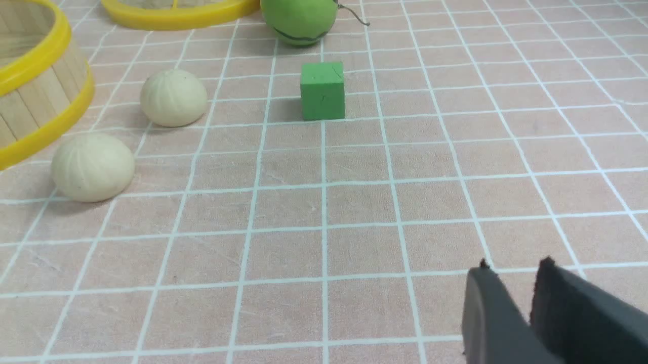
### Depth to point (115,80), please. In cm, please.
44.5 cm

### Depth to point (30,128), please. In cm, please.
35.7 cm

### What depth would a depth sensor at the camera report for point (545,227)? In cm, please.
28.4 cm

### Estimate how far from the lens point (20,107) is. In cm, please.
34.5 cm

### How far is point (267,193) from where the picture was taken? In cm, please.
31.9 cm

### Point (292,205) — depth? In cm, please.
31.0 cm

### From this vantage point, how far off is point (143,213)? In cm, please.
31.2 cm

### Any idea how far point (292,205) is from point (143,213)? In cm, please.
10.1 cm

